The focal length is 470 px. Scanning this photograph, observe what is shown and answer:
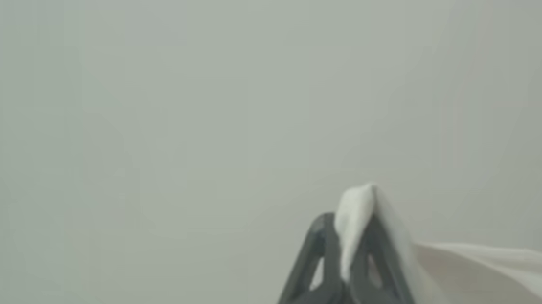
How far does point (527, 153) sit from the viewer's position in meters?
0.556

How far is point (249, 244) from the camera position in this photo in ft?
1.842

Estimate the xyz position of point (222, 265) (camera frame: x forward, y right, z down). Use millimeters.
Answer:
(558, -55, 131)

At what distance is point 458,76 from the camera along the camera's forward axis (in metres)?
0.587

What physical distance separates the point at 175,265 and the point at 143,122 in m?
0.173

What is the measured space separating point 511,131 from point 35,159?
57.4 cm

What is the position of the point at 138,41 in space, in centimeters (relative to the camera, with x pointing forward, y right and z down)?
(62.0, -15.5, -13.2)

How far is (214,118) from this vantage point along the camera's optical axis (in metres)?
0.597

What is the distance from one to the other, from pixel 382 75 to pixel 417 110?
63 millimetres

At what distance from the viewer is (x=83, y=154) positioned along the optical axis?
0.595 meters

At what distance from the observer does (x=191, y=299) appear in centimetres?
55.2

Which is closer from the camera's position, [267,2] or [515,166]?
[515,166]

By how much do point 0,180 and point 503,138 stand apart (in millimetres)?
599

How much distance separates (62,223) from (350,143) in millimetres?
344

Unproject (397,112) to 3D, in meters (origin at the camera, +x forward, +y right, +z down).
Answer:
(0.583, 0.159, -0.052)

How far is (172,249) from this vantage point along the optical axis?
0.568m

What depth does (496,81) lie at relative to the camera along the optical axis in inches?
22.82

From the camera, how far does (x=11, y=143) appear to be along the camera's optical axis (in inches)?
23.68

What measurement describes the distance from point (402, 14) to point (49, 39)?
0.431m
